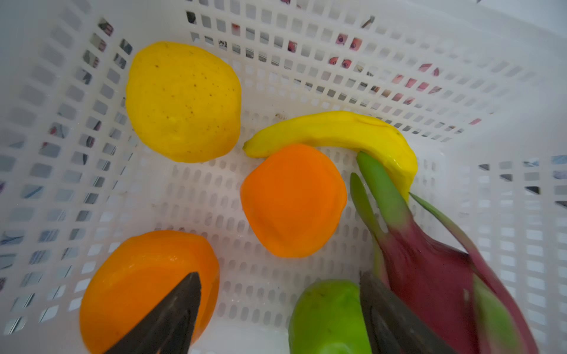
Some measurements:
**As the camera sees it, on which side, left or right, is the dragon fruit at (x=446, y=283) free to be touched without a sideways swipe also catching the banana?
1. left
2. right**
2

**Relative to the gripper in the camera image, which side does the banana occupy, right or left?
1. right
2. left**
1

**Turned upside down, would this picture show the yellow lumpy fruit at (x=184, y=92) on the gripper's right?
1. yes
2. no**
1

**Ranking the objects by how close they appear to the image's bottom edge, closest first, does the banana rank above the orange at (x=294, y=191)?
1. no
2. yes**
1

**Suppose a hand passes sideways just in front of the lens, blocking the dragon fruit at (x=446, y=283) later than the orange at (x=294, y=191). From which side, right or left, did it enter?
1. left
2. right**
1

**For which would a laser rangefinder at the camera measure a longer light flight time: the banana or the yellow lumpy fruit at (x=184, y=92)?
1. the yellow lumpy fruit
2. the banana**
2

